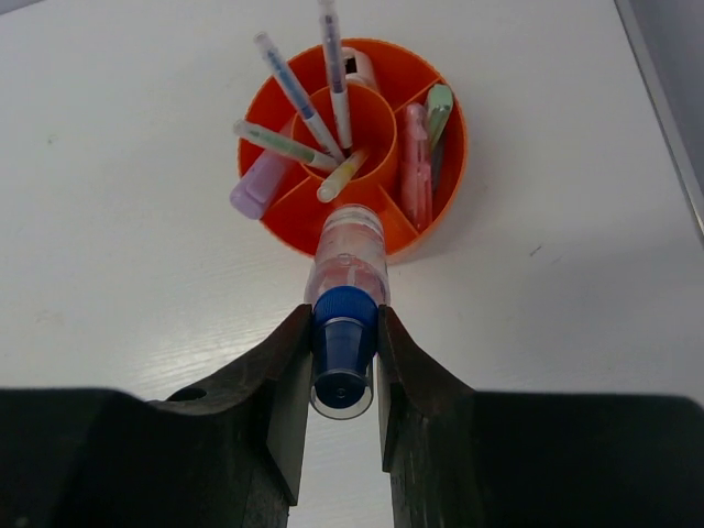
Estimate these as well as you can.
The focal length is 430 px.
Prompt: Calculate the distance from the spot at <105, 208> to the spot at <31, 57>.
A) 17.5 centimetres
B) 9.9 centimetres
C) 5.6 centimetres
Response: A)

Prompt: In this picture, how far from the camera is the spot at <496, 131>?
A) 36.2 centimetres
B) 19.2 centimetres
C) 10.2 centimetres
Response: A)

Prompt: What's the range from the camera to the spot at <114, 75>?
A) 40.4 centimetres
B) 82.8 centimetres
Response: A)

